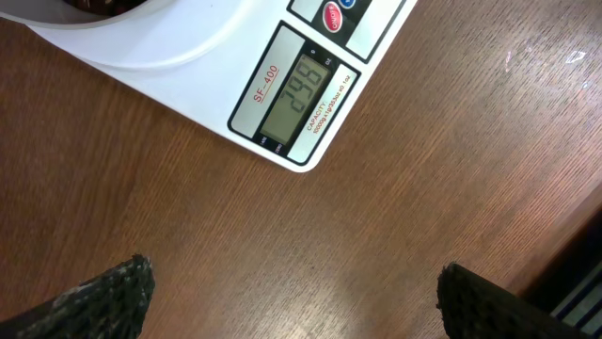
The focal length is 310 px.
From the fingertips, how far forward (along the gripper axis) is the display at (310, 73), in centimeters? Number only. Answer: 11.4
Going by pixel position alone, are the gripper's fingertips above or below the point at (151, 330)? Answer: above
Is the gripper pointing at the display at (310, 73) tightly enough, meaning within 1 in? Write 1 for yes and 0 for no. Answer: 0
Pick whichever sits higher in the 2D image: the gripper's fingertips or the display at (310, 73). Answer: the display at (310, 73)
